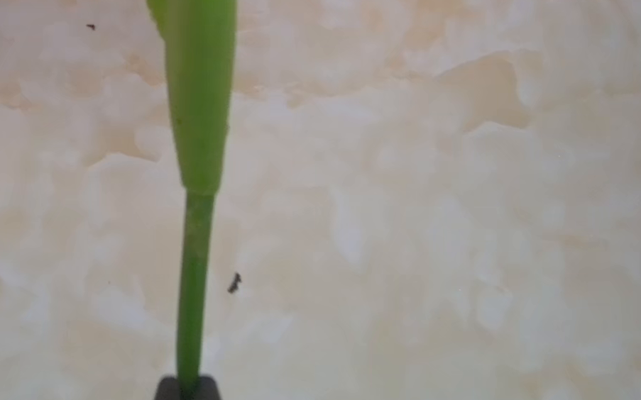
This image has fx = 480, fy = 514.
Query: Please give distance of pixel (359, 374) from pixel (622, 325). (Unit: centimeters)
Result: 11.4
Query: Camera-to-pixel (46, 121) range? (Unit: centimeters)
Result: 15.1
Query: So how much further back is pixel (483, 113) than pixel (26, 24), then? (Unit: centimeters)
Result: 6.9
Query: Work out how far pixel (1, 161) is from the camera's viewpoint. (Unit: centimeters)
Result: 14.7
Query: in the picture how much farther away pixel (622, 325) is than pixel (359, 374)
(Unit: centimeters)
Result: 4.0
